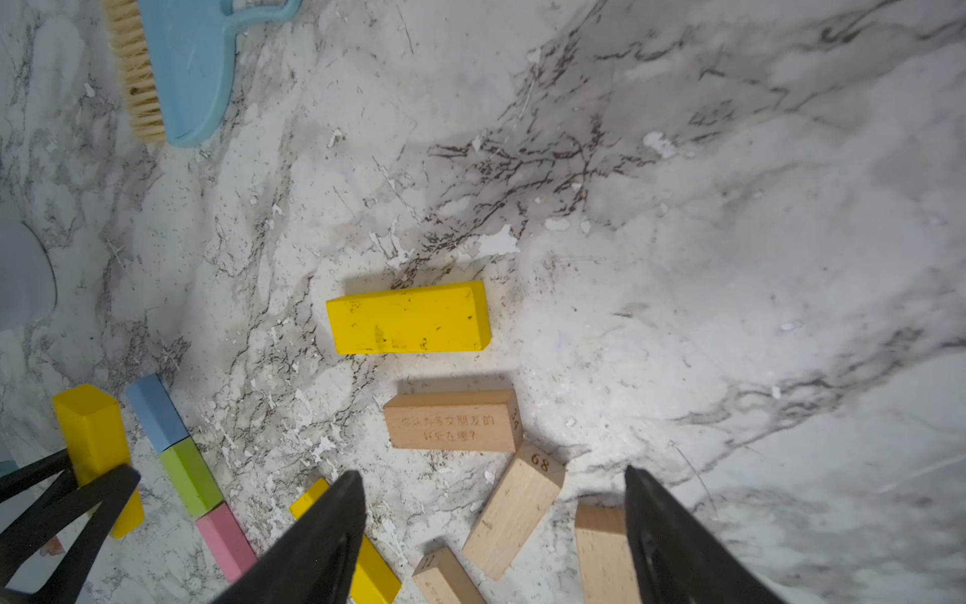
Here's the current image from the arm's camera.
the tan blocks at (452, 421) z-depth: 175 mm.
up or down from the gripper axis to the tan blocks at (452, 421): Down.
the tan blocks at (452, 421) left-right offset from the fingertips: 18 mm to the left.
